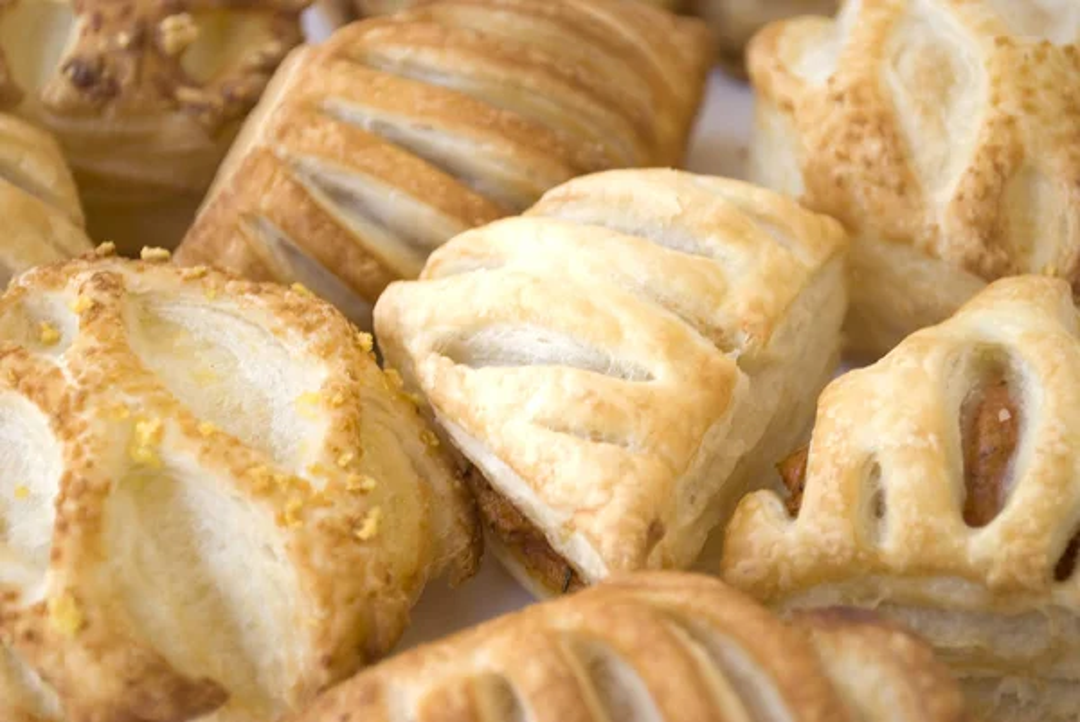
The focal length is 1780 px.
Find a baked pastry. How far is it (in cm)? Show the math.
Location: (623, 362)
Endpoints: (465, 452), (839, 233)
Apparent size = √((839 - 465)² + (452 - 233)²) = 433 px
Physical size ≈ 6.2 cm
Depth = focal length × physical size / apparent size = 1780 × 6.2 / 433 = 25.5 cm
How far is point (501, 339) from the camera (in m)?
0.256
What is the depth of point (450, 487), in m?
0.254
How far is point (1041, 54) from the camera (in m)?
0.282
